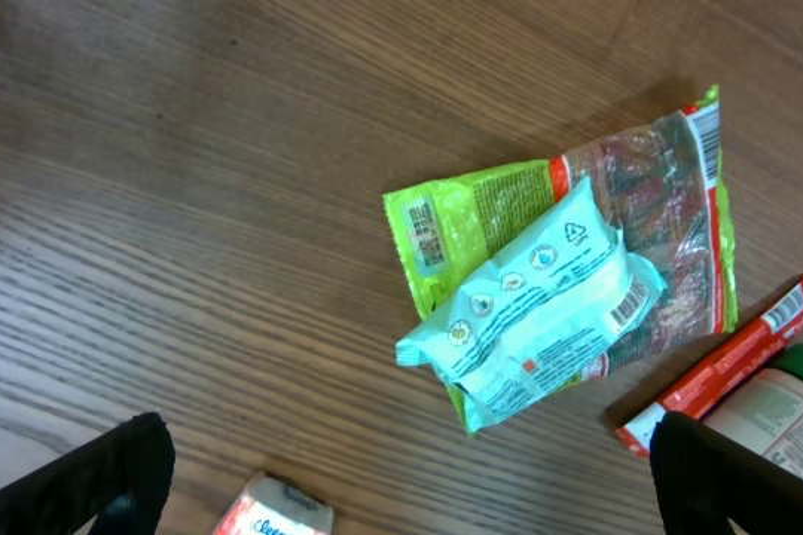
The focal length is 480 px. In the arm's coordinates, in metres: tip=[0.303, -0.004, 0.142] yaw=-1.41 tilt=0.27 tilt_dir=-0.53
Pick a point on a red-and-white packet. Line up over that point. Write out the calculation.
Red-and-white packet: at (732, 363)
Where the gripper would land: (360, 259)
Error right in the picture ≈ 0.223 m
Error up in the picture ≈ -0.070 m
Picture right, in the arm's axes = (cos(yaw), sin(yaw)) = (cos(-1.41), sin(-1.41)) = (0.160, -0.987)
Picture up, in the arm's axes = (-sin(yaw), cos(yaw)) = (0.987, 0.160)
Move = error right × picture right + error up × picture up = 0.223 × (0.160, -0.987) + (-0.070) × (0.987, 0.160) = (-0.033, -0.231) m
Goal = tip + move = (0.303, -0.004) + (-0.033, -0.231) = (0.270, -0.235) m
Length of the move = √((-0.033)² + (-0.231)²) = 0.233 m
Lined up already (within 0.02 m)? 0.233 ≥ 0.02, so no
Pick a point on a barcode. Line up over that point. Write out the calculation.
Barcode: at (788, 306)
Where the gripper would land: (360, 259)
Error right in the picture ≈ 0.260 m
Error up in the picture ≈ -0.037 m
Picture right, in the arm's axes = (cos(yaw), sin(yaw)) = (cos(-1.41), sin(-1.41)) = (0.160, -0.987)
Picture up, in the arm's axes = (-sin(yaw), cos(yaw)) = (0.987, 0.160)
Move = error right × picture right + error up × picture up = 0.260 × (0.160, -0.987) + (-0.037) × (0.987, 0.160) = (0.005, -0.263) m
Goal = tip + move = (0.303, -0.004) + (0.005, -0.263) = (0.308, -0.267) m
Length of the move = √(0.005² + (-0.263)²) = 0.263 m
Lined up already (within 0.02 m)? 0.263 ≥ 0.02, so no
